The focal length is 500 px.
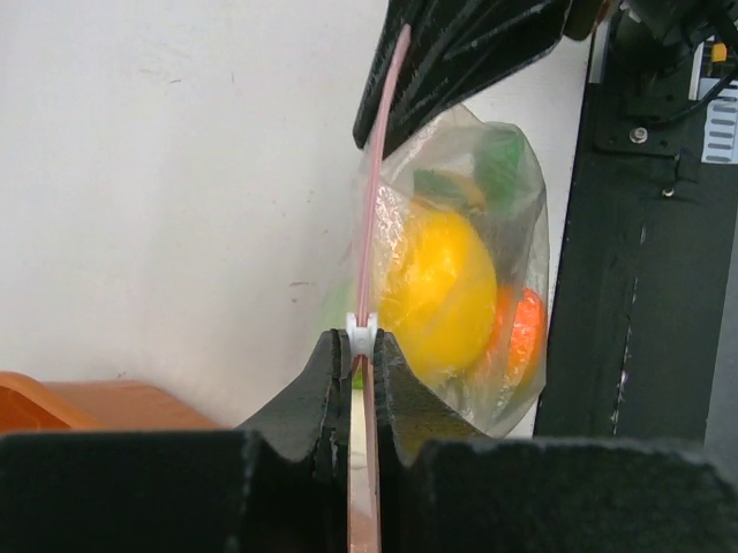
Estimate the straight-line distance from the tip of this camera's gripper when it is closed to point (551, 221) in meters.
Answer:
0.344

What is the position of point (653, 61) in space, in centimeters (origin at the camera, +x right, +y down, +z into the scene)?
(23.6, -17.8, 41.1)

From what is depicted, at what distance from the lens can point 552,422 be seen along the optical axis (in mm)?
427

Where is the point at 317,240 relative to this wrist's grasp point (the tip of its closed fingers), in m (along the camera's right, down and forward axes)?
(-0.049, -0.055, 0.341)

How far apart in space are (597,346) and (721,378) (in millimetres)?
97

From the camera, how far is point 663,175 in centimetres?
42.6

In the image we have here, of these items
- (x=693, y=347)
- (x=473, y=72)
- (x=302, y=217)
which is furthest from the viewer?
(x=302, y=217)

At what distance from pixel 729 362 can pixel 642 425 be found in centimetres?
8.6

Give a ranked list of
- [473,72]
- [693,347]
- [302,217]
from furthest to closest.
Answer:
[302,217] → [693,347] → [473,72]

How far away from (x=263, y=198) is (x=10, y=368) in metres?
0.349

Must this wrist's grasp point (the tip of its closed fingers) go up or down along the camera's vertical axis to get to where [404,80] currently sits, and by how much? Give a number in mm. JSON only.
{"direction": "up", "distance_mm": 83}

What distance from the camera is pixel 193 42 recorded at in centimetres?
54.7

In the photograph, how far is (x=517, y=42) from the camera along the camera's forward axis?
18.0 cm

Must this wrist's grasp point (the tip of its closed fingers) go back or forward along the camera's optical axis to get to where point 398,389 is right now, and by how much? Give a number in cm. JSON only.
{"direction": "back", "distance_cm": 5.4}

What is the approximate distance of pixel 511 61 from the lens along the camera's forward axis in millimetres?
184

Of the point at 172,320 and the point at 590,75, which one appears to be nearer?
the point at 590,75

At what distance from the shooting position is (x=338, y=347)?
12.4 cm

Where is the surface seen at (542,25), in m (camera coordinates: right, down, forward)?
(0.062, -0.089, 0.177)

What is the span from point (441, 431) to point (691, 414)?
42.3 centimetres

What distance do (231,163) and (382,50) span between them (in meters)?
0.389

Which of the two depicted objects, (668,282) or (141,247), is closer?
(668,282)

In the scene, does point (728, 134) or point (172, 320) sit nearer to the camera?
point (728, 134)

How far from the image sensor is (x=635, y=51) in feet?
1.352

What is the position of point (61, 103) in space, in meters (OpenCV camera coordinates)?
(-0.358, -0.202, 0.580)

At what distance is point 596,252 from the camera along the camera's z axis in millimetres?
434

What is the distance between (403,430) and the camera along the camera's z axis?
0.076 meters

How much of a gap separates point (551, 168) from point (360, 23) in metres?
0.241
